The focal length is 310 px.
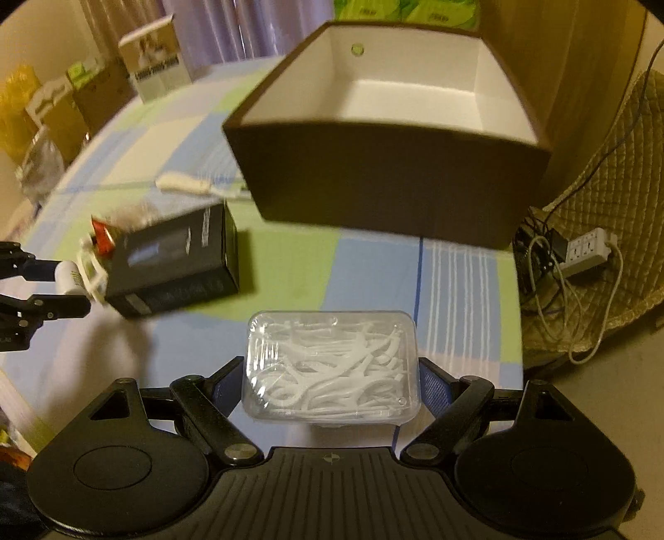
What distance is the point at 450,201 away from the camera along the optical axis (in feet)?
0.748

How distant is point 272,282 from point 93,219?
240 millimetres

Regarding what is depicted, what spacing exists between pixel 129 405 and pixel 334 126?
0.645 feet

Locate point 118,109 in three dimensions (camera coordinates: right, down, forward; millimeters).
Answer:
(-994, -836, 1021)

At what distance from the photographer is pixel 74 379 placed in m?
0.235

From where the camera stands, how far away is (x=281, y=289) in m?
0.266

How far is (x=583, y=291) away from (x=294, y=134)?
2.382ft

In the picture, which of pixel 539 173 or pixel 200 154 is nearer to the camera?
pixel 539 173

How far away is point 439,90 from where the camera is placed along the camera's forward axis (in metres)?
0.417

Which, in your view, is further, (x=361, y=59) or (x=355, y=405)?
(x=361, y=59)

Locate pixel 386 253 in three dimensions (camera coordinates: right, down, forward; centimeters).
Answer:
(5.0, -3.1, 27.4)

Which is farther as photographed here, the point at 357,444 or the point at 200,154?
the point at 200,154

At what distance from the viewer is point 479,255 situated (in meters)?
0.263

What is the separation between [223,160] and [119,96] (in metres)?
1.285

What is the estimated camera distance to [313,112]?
38.8cm

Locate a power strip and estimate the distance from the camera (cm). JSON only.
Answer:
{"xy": [585, 249], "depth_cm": 48.7}

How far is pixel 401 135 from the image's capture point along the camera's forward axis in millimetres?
185

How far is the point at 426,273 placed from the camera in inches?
10.21
